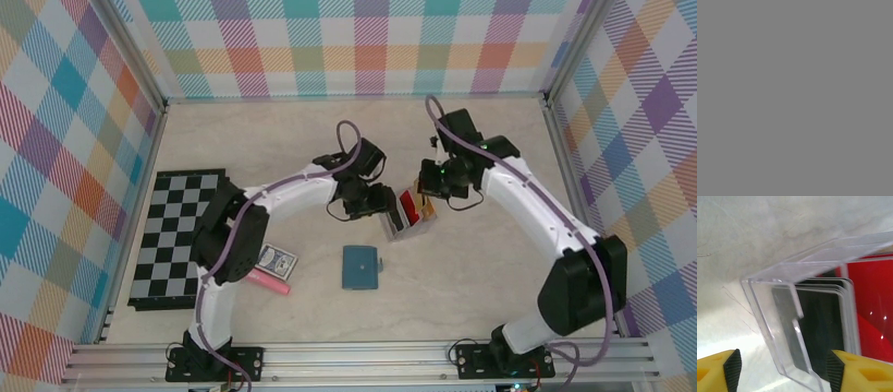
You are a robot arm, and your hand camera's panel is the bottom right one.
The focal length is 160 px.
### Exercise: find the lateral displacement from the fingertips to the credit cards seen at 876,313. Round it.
right by 6 centimetres

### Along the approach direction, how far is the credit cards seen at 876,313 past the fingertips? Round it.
~3 centimetres

